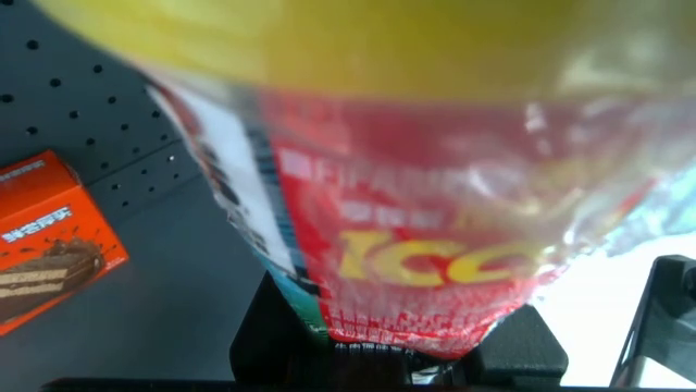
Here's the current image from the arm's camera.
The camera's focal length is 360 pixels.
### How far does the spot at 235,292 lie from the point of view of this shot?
Its depth is about 30.0cm.

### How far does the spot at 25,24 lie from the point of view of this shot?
Its depth is about 18.6cm.

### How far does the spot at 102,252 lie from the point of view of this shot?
Its depth is about 26.3cm.

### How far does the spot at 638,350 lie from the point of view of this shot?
Its depth is about 45.6cm.

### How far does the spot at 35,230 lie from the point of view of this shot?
Its depth is about 21.3cm.

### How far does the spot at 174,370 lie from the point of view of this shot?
Its depth is about 25.5cm.

